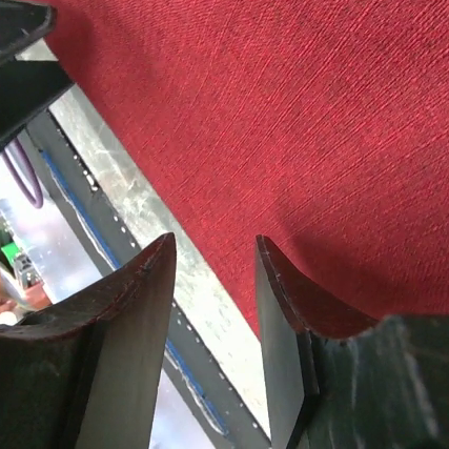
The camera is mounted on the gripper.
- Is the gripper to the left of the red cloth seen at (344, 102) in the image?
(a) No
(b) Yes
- (b) Yes
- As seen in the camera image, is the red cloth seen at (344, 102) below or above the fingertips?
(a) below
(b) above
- (b) above
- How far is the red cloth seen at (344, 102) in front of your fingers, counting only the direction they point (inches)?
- 0.7in
